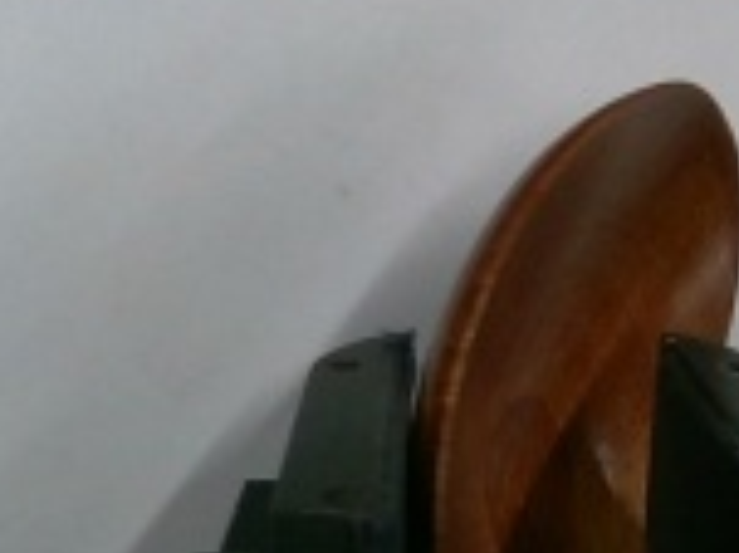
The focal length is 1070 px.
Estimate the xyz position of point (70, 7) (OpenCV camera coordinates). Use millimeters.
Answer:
(-38, -34, 140)

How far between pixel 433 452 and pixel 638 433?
2.4 centimetres

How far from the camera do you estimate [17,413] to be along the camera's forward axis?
0.377 ft

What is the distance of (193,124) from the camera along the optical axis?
13.3cm

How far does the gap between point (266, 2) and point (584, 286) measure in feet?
0.223

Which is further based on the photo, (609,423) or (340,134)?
(340,134)

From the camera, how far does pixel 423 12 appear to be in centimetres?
14.4

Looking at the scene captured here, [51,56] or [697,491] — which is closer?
[697,491]

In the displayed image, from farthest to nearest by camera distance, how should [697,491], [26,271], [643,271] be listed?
[26,271] > [643,271] > [697,491]

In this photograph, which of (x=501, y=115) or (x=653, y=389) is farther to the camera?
(x=501, y=115)

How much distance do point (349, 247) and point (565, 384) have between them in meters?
0.041

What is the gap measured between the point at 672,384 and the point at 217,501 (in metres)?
0.050

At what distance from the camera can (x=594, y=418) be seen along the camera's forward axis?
9.4 cm

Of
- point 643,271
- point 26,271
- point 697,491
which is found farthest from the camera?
point 26,271

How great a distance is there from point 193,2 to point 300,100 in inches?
0.81

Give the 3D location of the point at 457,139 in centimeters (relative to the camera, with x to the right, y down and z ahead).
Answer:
(1.1, -1.7, 13.4)

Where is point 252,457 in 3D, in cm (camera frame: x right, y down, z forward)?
(-1.2, 1.9, 11.4)

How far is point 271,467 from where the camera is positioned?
0.113m

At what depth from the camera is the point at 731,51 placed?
143mm

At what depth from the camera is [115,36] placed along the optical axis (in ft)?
0.455

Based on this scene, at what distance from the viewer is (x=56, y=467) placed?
11.2cm

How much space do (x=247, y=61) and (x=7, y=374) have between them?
49 millimetres

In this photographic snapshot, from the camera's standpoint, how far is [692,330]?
0.105m
